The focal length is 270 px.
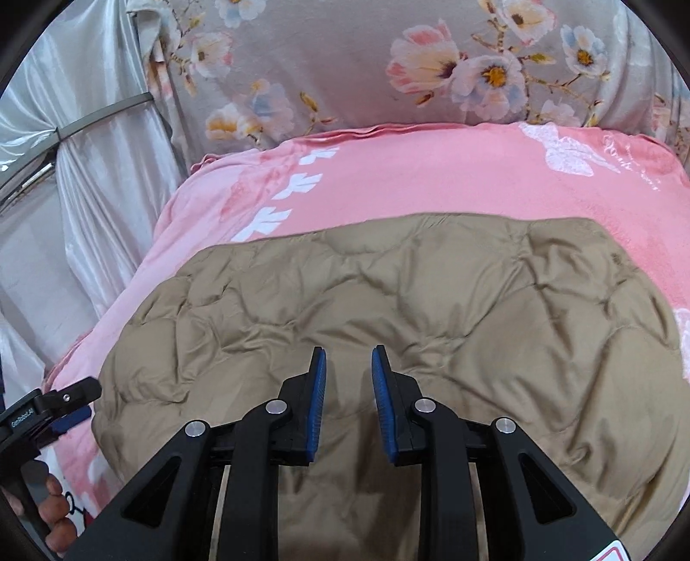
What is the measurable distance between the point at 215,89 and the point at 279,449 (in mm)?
833

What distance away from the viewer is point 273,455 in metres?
0.060

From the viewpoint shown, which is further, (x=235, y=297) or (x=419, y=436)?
(x=235, y=297)

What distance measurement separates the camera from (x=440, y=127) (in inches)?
21.43

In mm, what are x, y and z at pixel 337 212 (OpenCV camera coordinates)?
(-14, -120, 403)

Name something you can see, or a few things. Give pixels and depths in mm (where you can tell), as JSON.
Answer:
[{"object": "pink bedspread", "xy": [431, 181], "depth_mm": 392}, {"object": "grey floral sheet", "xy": [345, 60], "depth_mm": 440}, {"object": "silvery satin curtain", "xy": [86, 151]}, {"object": "tan quilted jacket", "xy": [388, 302]}]

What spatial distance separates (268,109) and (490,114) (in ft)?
1.910

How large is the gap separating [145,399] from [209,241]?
0.388m

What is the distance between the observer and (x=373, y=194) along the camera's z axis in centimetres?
41.2

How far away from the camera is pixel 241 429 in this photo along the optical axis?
0.063 metres

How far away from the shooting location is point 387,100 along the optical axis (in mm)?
520

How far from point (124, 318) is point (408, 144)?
0.680 metres

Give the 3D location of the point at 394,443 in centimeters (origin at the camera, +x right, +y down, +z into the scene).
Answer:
(1.3, 4.2, 6.3)

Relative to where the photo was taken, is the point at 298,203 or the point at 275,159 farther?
the point at 275,159

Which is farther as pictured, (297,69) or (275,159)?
(275,159)

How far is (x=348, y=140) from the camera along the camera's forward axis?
629mm

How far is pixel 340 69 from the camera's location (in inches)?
18.24

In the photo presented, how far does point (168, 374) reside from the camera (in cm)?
16.2
